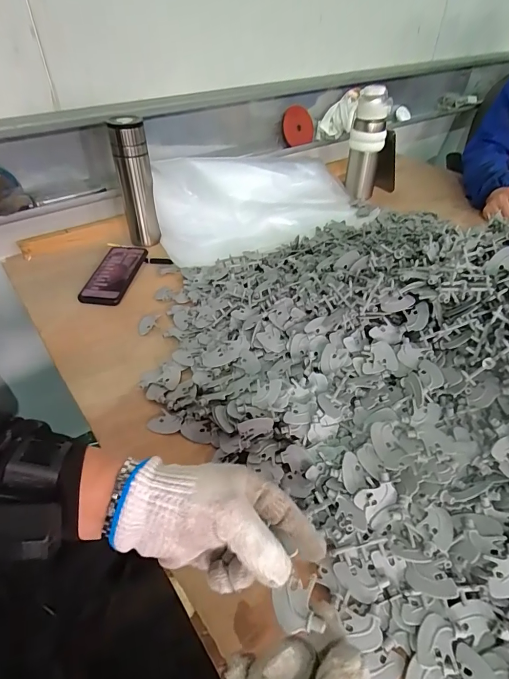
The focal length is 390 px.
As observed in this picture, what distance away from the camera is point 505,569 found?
0.344 m

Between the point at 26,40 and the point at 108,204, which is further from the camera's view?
the point at 108,204

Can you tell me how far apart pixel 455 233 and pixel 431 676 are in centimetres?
51.6

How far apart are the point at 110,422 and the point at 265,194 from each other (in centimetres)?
67.8

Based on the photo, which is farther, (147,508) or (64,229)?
(64,229)

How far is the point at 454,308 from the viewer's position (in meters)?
0.513

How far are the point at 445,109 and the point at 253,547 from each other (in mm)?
1694

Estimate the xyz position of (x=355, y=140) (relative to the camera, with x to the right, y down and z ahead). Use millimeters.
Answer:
(251, -495, 970)

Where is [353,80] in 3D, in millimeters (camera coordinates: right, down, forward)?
(273, -714, 1078)

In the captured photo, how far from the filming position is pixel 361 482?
16.19 inches

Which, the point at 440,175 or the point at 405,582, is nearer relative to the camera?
the point at 405,582

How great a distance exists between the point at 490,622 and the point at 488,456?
144 millimetres

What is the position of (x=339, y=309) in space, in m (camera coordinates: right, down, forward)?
(0.121, -0.043, 0.553)

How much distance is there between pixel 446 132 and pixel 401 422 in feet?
5.245

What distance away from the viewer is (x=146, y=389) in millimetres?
536

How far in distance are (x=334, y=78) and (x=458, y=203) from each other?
468mm

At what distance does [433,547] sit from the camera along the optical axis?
14.39 inches

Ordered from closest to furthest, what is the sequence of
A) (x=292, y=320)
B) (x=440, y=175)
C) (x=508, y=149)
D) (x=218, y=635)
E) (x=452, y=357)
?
(x=218, y=635)
(x=452, y=357)
(x=292, y=320)
(x=508, y=149)
(x=440, y=175)

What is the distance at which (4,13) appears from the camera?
56.3cm

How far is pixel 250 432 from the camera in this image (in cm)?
46.1

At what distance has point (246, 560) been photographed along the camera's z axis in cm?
27.7

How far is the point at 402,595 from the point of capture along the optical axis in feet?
1.162

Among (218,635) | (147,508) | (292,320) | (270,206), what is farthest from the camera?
(270,206)
